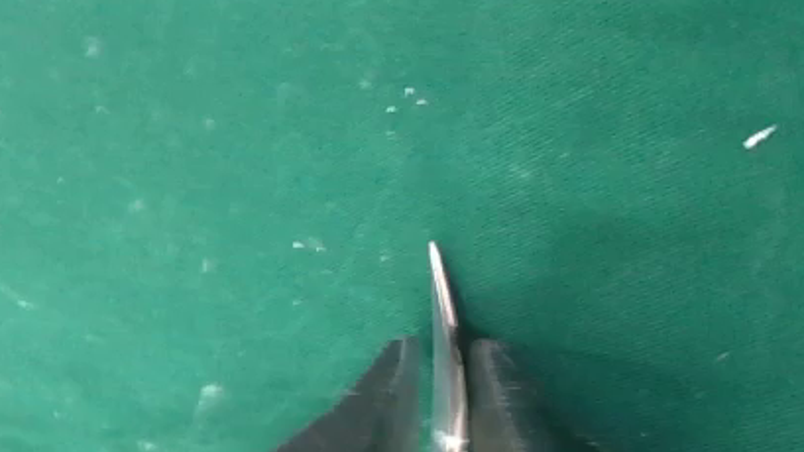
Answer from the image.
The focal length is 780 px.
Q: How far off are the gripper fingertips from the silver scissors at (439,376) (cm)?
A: 0.3 cm
